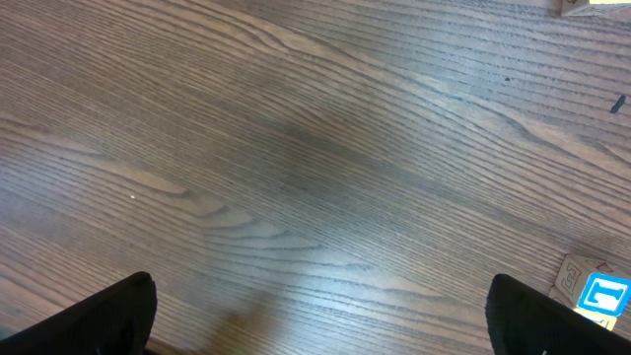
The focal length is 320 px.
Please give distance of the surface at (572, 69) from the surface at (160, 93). Estimated: 327 millimeters.
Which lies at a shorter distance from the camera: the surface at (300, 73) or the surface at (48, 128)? The surface at (300, 73) is closest.
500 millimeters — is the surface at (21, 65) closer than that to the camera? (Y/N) Y.
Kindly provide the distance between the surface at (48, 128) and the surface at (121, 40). Approximately 120 millimeters.
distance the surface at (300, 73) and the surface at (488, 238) About 208 millimeters, straight-line.
